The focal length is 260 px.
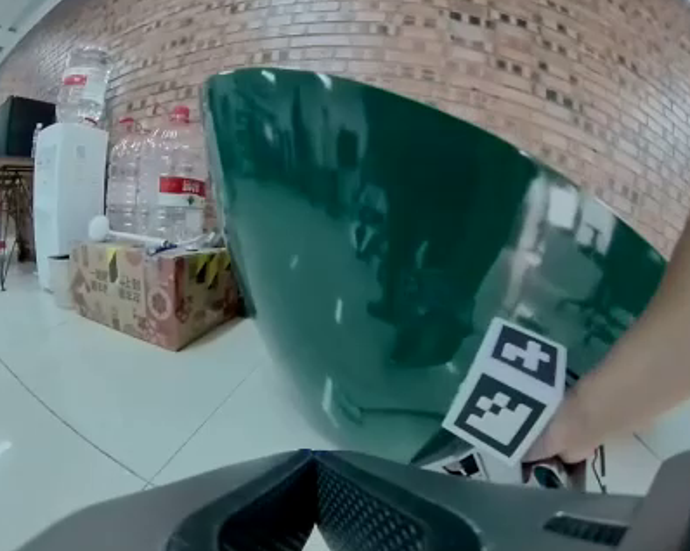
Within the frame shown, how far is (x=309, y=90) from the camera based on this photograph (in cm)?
27.5

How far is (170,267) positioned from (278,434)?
54.0cm

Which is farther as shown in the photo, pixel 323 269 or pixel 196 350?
pixel 196 350

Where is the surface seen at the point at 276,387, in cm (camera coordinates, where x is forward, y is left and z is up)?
(65.6, 18.4, -30.6)

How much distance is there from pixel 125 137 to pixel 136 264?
2.023 ft

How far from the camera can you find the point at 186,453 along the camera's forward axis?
0.37 meters

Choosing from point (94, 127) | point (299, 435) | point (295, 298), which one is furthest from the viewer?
point (94, 127)

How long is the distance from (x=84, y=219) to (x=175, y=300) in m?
0.89

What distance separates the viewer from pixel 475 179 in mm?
276

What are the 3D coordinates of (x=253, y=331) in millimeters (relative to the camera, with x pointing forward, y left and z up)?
(963, 355, -217)

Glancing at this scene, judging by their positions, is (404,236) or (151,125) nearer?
(404,236)

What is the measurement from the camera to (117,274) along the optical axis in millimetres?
682

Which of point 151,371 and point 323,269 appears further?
point 151,371

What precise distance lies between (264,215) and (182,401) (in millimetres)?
494

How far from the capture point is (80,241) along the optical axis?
27.79 inches

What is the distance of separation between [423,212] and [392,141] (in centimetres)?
8.4

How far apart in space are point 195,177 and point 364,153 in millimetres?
775

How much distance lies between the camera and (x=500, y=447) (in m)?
0.16

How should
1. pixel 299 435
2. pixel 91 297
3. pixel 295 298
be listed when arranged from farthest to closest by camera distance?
pixel 91 297
pixel 299 435
pixel 295 298

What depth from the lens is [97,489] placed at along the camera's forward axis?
22.3cm

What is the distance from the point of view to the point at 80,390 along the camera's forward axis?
407 mm

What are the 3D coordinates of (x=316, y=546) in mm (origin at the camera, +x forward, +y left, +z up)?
(266, 28, -403)

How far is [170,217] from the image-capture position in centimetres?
76.7
